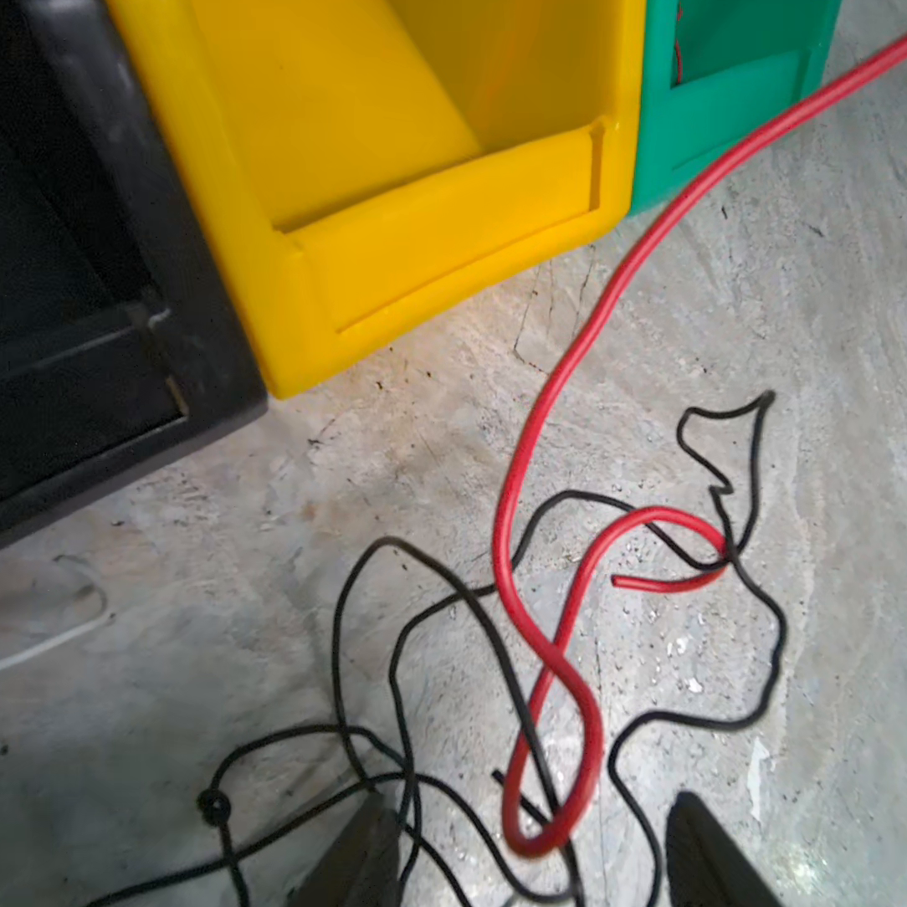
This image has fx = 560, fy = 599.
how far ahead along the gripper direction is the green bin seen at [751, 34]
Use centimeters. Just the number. 21.4
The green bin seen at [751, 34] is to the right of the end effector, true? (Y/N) Y
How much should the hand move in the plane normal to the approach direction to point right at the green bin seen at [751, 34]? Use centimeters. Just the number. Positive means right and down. [9.2, -14.0]
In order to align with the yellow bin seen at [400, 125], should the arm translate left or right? left
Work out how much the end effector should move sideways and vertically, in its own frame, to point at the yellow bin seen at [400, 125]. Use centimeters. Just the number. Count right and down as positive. [-3.9, -10.5]
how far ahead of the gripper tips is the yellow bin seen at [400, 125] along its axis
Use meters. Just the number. 0.148
